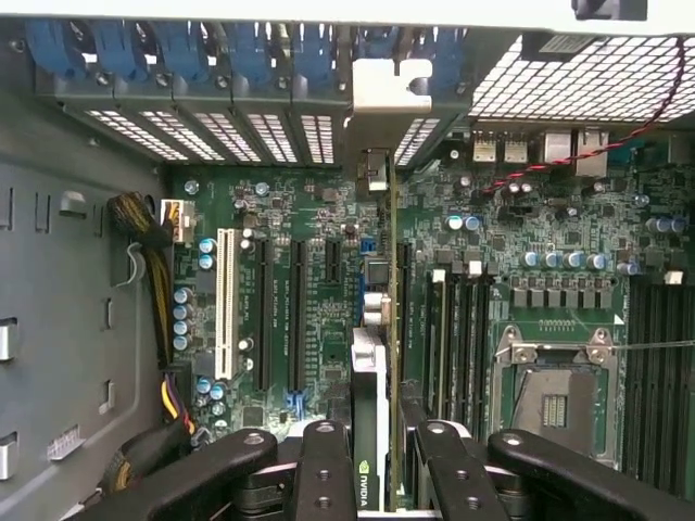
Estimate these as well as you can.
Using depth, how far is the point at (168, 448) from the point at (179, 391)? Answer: Roughly 4.2 cm.
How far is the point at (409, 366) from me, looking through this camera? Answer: Roughly 25.6 cm.
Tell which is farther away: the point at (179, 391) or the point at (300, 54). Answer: The point at (179, 391).
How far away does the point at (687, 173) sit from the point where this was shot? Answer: Roughly 25.8 cm.
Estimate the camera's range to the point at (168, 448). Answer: Roughly 19.7 cm.
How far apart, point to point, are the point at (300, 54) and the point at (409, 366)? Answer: Roughly 18.4 cm.
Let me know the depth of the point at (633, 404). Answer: Roughly 25.7 cm.
